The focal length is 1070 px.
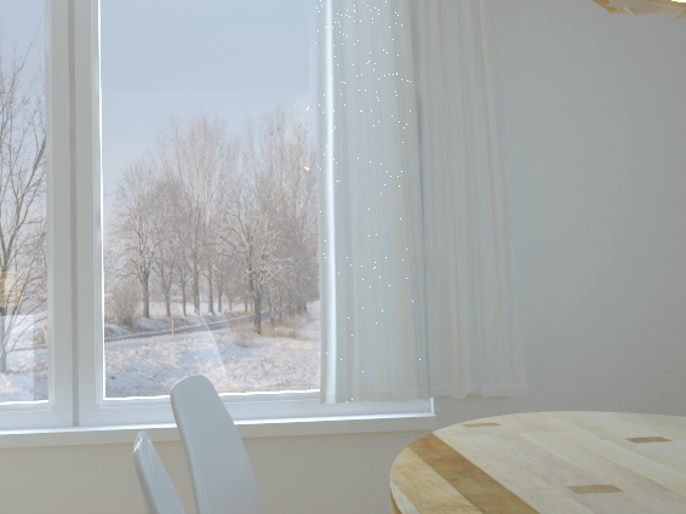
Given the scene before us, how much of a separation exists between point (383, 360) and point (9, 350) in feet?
4.67

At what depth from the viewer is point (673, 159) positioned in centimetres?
435

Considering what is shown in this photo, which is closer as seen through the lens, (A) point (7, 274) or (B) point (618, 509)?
(B) point (618, 509)

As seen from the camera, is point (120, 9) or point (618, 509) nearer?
point (618, 509)

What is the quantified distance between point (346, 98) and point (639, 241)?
51.0 inches

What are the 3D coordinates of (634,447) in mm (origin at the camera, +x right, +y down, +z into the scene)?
(645, 420, 2477)

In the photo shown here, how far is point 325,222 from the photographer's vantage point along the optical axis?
13.5ft

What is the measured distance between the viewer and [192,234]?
4.18m

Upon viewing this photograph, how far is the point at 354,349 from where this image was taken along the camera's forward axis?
4098mm

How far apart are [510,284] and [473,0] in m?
1.12

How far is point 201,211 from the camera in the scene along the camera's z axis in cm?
418

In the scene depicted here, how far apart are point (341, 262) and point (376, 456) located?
2.47ft

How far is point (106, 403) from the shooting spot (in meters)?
4.12

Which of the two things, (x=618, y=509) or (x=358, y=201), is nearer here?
(x=618, y=509)

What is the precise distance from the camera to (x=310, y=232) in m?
4.24

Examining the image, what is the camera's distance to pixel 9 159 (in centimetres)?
408

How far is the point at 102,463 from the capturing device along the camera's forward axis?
13.3ft

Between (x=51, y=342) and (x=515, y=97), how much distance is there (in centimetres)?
205

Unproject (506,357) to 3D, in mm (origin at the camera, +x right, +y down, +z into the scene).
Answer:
(616, 374, 4168)

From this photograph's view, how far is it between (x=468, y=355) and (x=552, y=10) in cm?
142

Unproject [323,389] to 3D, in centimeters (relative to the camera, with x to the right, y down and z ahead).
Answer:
(-8, 50, 411)
